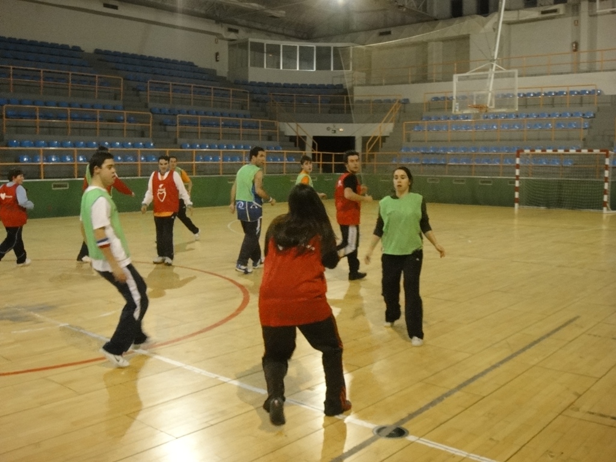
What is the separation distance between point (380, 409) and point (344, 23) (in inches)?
1293

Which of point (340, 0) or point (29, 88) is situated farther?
point (340, 0)

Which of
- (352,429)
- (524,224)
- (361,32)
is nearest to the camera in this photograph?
(352,429)

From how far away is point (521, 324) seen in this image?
6.87 m

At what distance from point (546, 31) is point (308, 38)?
13225 millimetres

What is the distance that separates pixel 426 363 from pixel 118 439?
2.67 m

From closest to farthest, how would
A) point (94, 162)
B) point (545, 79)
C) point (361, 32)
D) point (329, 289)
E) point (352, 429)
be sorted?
point (352, 429) < point (94, 162) < point (329, 289) < point (545, 79) < point (361, 32)

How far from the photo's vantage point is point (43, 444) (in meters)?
3.98

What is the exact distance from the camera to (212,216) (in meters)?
18.8

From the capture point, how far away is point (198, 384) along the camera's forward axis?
5.07 m

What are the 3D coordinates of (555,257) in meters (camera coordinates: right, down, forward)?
(4.34, 0.46, 11.45)

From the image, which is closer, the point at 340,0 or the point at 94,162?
the point at 94,162

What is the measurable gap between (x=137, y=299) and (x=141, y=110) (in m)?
21.6

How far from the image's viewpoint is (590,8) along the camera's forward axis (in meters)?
27.6

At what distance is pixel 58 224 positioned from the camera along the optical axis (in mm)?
16375

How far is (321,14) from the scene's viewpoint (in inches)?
1350

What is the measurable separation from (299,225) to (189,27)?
2984 centimetres

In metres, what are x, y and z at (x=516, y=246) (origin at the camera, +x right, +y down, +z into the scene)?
(4.08, 0.30, 12.80)

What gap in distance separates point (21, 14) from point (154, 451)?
2690 cm

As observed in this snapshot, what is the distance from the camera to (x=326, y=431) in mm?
4188

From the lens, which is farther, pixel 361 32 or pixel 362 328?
pixel 361 32

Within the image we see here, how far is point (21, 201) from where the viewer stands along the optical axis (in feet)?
32.4

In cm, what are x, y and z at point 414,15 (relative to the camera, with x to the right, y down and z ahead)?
(527, -1065, 3225)
